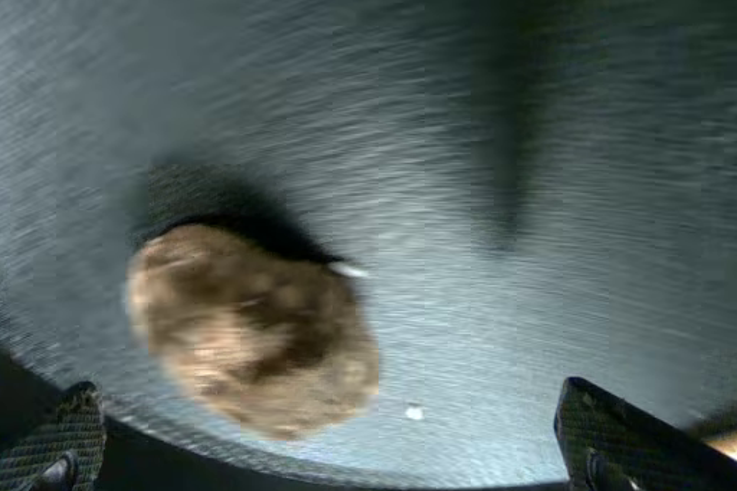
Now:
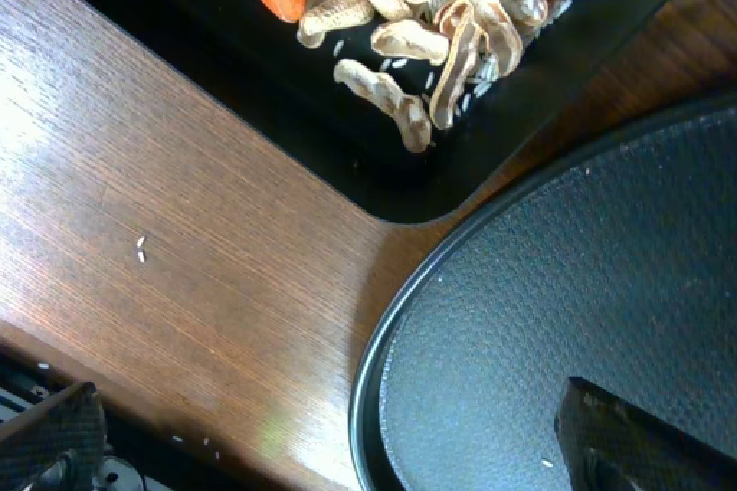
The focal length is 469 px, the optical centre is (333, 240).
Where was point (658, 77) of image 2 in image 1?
out of view
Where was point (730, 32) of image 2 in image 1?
out of view
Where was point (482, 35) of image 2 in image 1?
out of view
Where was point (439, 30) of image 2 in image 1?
out of view
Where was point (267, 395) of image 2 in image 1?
out of view
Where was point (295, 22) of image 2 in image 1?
out of view
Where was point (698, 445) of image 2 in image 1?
on the gripper
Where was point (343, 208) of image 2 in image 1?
out of view
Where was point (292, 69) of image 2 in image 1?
out of view
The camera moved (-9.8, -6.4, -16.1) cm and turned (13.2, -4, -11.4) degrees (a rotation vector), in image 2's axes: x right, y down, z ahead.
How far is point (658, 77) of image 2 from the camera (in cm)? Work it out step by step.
Same point in image 1: out of view, so can't triangulate
Depth by eye ~ 17.8 cm
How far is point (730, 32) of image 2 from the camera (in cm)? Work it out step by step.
Same point in image 1: out of view, so can't triangulate
Depth by eye ~ 16.9 cm
